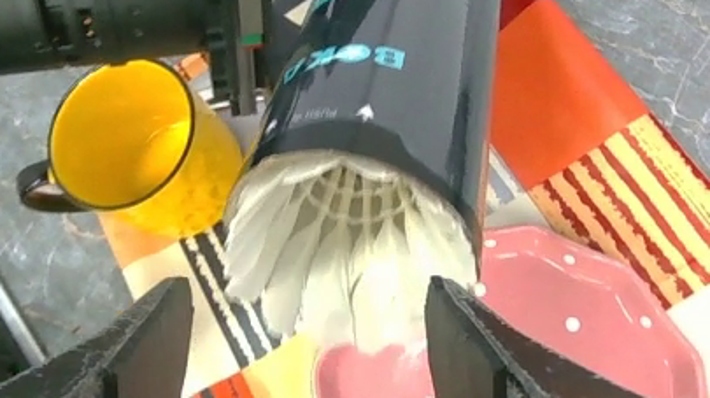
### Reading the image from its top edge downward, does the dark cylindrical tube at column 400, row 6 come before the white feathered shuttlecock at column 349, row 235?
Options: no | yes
yes

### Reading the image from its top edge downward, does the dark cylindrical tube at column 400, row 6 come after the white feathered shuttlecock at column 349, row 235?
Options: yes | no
no

